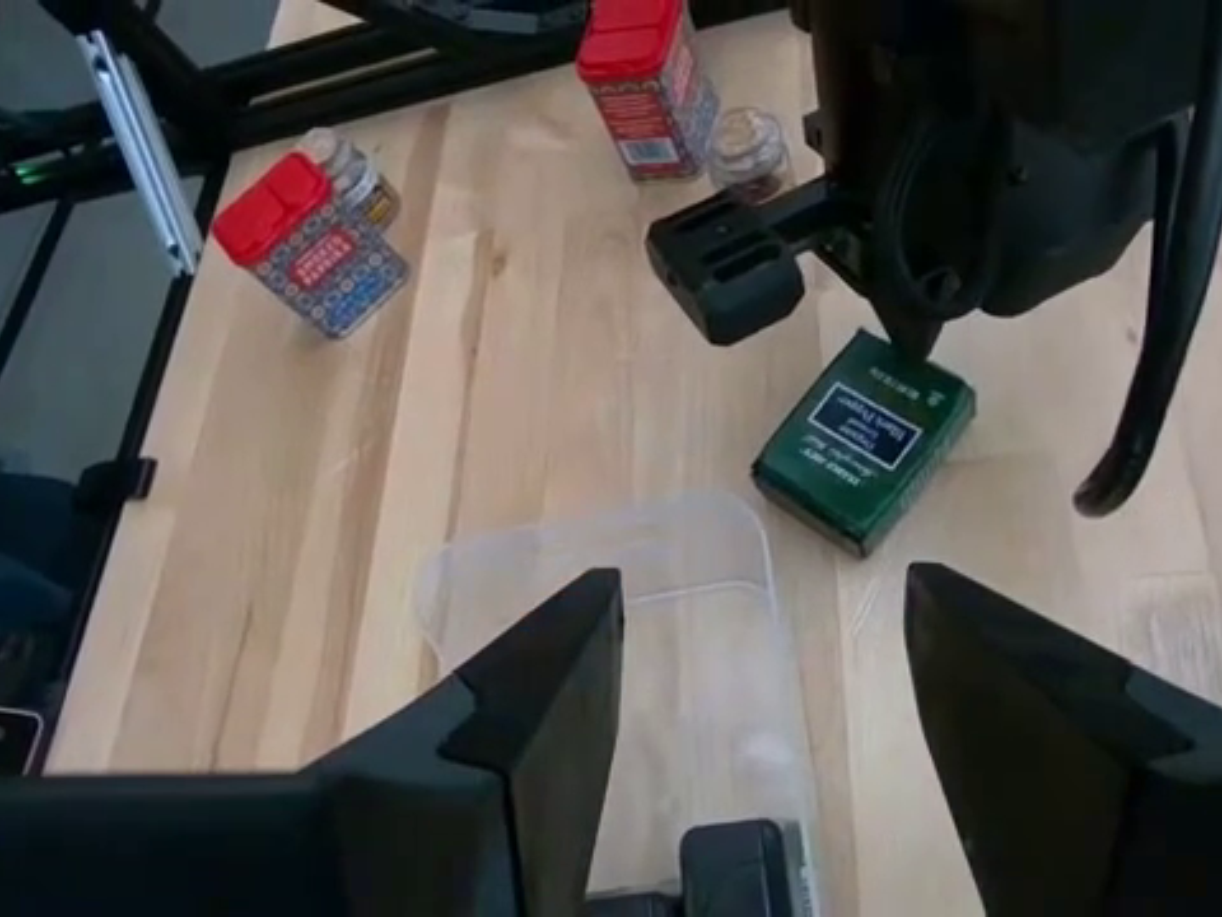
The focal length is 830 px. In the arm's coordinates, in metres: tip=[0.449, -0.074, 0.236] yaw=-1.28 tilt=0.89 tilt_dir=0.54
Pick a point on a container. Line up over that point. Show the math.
Container: pixel (714, 762)
Spot straight below the gripper: (898, 797)
Error right in the image ≈ -0.070 m
Error up in the image ≈ 0.016 m
Image right, in the arm's axes = (cos(yaw), sin(yaw)) = (cos(-1.28), sin(-1.28)) = (0.287, -0.958)
Image up, in the arm's axes = (-sin(yaw), cos(yaw)) = (0.958, 0.287)
Move = error right × image right + error up × image up = -0.070 × (0.287, -0.958) + 0.016 × (0.958, 0.287) = (-0.005, 0.072) m
New position = tip + move = (0.449, -0.074) + (-0.005, 0.072) = (0.444, -0.002) m
Distance to move = √((-0.005)² + 0.072²) = 0.072 m
Already lined up (within 0.02 m)? 0.072 ≥ 0.02, so no
